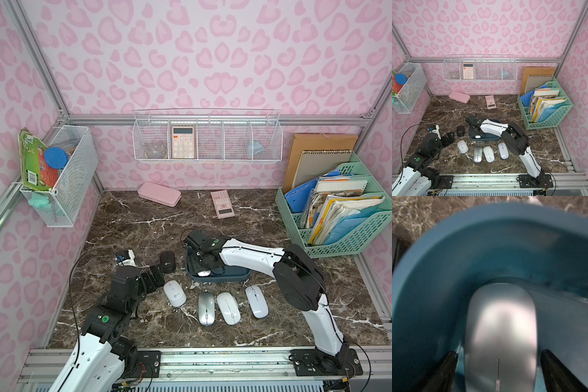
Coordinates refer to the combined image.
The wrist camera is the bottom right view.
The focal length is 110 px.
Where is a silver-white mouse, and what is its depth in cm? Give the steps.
Location: (500, 321)
Endpoints: (464, 337), (537, 337)
Span in the image = 537 − 464 = 73 px
Actual span ≈ 5.2 cm
Depth = focal length × actual span ÷ span in the image = 110 × 5.2 ÷ 73 = 7.8 cm
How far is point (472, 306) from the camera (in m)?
0.08
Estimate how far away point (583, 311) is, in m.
0.10
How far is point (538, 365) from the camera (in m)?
0.10
